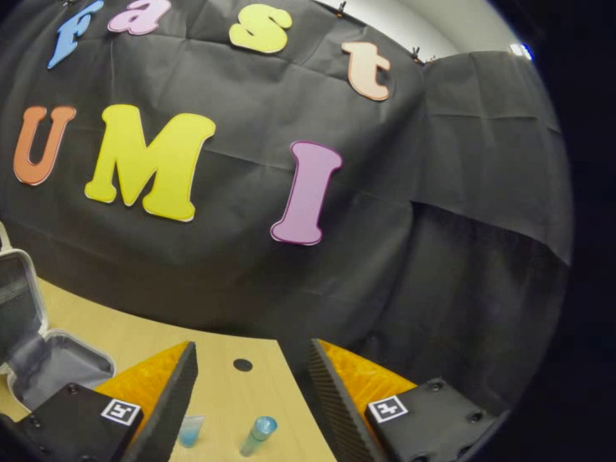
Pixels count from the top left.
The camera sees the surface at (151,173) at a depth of 63.9 centimetres.
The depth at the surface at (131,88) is 56.9 centimetres.
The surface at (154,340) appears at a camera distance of 61.7 centimetres.
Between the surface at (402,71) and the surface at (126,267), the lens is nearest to the surface at (126,267).
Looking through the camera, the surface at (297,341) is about 88.6 centimetres away.
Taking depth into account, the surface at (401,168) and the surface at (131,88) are 91.4 centimetres apart.
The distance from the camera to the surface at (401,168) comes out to 91.9 centimetres.
